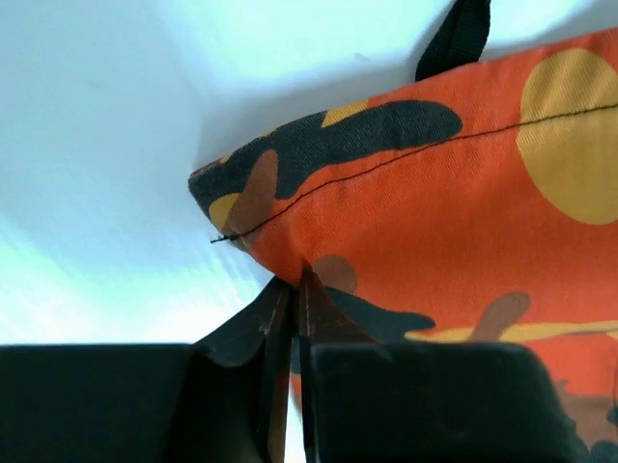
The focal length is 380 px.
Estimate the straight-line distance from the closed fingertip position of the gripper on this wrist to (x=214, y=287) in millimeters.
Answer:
36

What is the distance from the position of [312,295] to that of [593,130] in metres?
0.110

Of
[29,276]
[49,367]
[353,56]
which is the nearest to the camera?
[49,367]

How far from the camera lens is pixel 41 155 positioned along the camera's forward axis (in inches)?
5.03

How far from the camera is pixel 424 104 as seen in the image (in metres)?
0.118

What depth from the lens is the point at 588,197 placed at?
5.41 inches

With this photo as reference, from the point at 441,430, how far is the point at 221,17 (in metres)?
0.121

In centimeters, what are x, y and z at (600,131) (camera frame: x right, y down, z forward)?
(9.7, -3.6, 12.6)

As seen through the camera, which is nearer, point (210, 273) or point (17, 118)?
point (17, 118)

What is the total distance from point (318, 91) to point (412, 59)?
1.26 inches

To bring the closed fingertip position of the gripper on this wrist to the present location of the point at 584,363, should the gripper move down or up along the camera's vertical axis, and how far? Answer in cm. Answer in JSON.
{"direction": "down", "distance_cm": 4.9}

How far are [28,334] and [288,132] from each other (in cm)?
14.5

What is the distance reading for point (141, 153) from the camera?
0.425ft

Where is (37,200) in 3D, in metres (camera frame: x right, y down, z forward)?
(-0.099, -0.013, 0.135)

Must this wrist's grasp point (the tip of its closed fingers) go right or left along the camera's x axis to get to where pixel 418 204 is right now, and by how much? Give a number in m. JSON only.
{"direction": "right", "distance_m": 0.045}

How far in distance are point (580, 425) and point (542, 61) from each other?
0.695 ft

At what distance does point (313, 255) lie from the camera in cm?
14.0

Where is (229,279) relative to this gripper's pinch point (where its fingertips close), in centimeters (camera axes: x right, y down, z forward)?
(-2.8, 0.1, 0.6)

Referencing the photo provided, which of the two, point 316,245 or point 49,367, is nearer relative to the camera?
point 49,367

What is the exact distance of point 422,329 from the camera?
0.542 feet

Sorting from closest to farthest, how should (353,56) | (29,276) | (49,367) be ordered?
(49,367), (353,56), (29,276)

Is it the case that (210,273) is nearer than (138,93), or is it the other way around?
(138,93)

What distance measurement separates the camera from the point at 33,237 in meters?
0.142

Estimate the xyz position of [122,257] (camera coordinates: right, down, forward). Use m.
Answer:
(-0.075, 0.008, 0.148)

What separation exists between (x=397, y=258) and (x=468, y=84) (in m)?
0.065

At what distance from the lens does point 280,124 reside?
0.127m

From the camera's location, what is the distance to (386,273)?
0.488 feet
